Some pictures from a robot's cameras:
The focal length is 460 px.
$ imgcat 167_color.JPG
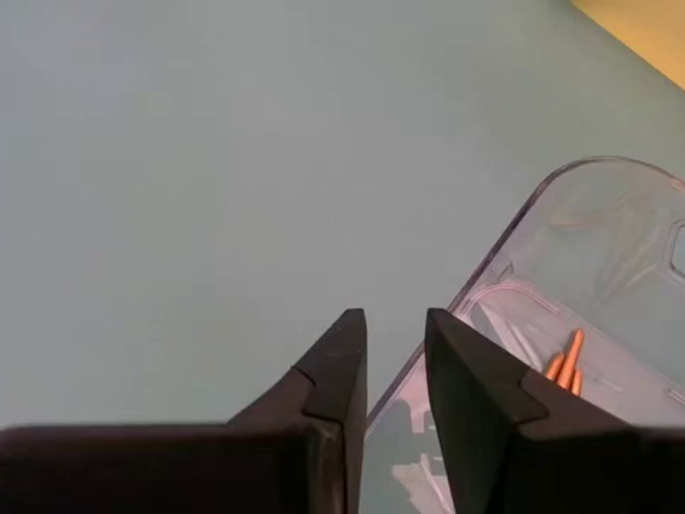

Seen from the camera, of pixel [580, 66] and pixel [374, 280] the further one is pixel [580, 66].
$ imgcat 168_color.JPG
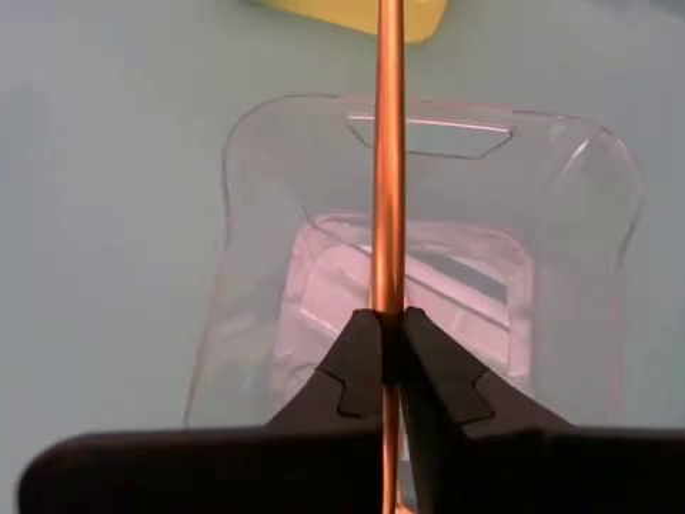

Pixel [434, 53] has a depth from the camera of 13 inches.
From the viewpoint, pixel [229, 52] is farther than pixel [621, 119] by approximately 2 inches.
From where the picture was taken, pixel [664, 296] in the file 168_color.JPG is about 10 inches away.
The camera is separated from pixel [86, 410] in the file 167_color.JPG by 9 inches.
